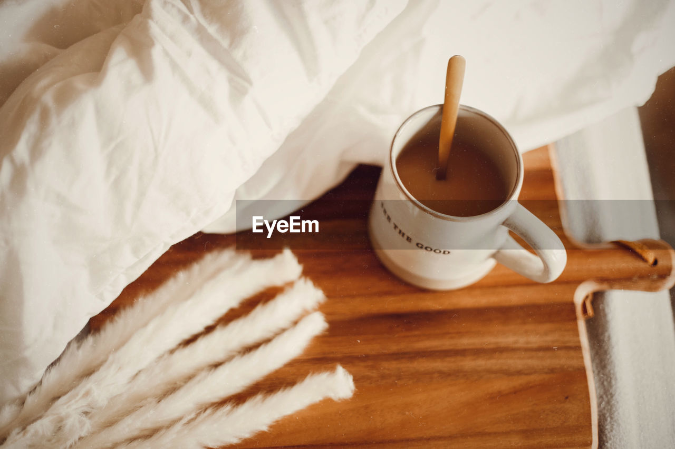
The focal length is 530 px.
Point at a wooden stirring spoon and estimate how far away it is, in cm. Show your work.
Position in the image: (450, 112)
Endpoints: (440, 178), (457, 55)
Span in pixels = √((457 − 440)² + (178 − 55)²) = 124 px
Real span ≈ 7.2 cm
Depth = focal length × real span / span in pixels = 530 × 7.2 / 124 = 30.8 cm
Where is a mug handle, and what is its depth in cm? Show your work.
Position in the image: (538, 242)
Endpoints: (510, 215), (554, 280)
Span in pixels = √((554 − 510)² + (280 − 215)²) = 78 px
Real span ≈ 4.6 cm
Depth = focal length × real span / span in pixels = 530 × 4.6 / 78 = 31.3 cm
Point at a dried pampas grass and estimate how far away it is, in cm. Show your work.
Position in the image: (210, 350)
Endpoints: (90, 420), (317, 289)
Span in pixels = √((317 − 90)² + (420 − 289)²) = 262 px
Real span ≈ 17.3 cm
Depth = focal length × real span / span in pixels = 530 × 17.3 / 262 = 35.0 cm
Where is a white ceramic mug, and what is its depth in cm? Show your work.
Position in the image: (460, 237)
Endpoints: (378, 181), (563, 266)
Span in pixels = √((563 − 378)² + (266 − 181)²) = 204 px
Real span ≈ 12.4 cm
Depth = focal length × real span / span in pixels = 530 × 12.4 / 204 = 32.2 cm
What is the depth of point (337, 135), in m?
0.385
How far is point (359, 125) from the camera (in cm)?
38.2
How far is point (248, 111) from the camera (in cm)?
30.5
